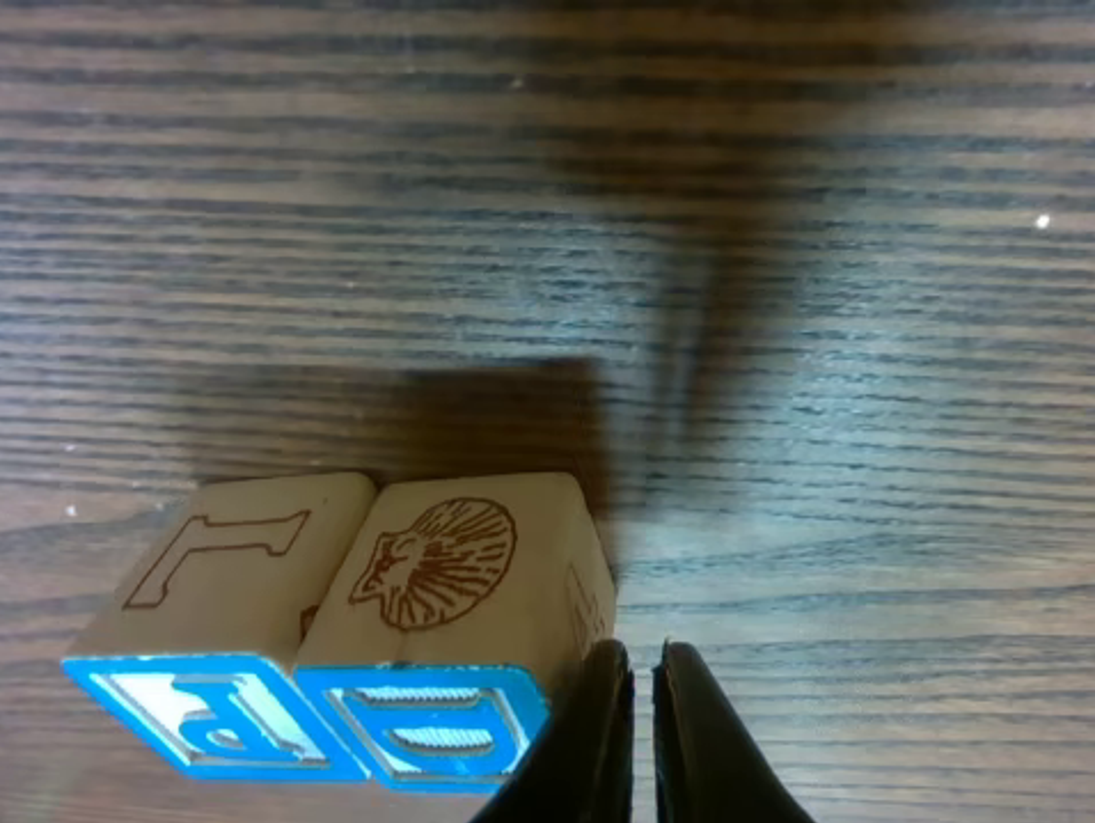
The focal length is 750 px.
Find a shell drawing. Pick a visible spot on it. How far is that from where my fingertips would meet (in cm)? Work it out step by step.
Where the fingertips would meet: at (637, 682), depth ≈ 9.5 cm
Shell drawing: at (440, 562), depth ≈ 9.2 cm
Forward = object depth - fingertip depth = 9.2 - 9.5 = -0.3 cm
Right of the fingertips ≈ -2.4 cm
Down from the fingertips ≈ -1.6 cm
Distance = √(forward² + right² + down²) = √((-0.3)² + (-2.4)² + (-1.6)²) = 2.9 cm
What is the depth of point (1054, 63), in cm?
6.5
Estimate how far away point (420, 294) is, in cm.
8.7
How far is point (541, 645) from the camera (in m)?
0.083
